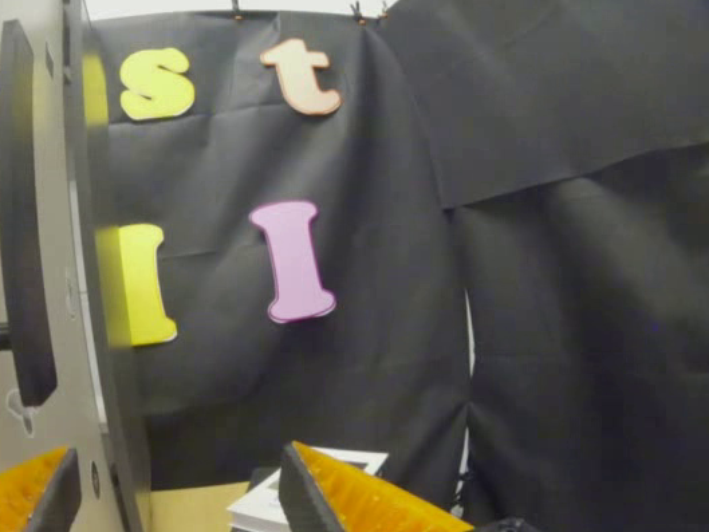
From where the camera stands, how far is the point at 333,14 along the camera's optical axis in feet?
3.587

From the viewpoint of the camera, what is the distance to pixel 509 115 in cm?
94.2

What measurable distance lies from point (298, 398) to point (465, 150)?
2.509 ft

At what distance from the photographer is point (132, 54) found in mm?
889

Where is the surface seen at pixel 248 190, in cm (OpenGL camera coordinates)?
(-23.0, 19.2, -93.0)

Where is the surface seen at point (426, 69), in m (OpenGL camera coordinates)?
(0.246, 0.580, -1.049)

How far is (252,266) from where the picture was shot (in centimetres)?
90.4

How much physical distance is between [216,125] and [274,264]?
40.5cm

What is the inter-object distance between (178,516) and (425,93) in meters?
1.216

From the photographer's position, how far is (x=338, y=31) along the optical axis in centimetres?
108.0

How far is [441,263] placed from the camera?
41.33 inches

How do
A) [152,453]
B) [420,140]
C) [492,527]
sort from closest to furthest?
[492,527] < [152,453] < [420,140]

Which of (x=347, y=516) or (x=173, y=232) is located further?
(x=173, y=232)

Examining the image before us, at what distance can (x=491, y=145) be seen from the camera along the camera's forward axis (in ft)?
3.201

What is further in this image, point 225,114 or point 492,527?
point 225,114

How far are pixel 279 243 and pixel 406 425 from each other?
57.9 centimetres

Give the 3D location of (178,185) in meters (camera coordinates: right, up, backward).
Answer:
(-0.381, 0.210, -0.886)

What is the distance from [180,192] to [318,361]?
1.723 ft

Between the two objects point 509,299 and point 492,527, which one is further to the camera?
point 509,299

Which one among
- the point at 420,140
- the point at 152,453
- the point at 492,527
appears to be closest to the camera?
the point at 492,527

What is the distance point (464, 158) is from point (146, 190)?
76.3cm

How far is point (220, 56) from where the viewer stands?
3.186 ft

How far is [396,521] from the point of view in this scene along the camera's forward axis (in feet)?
0.322
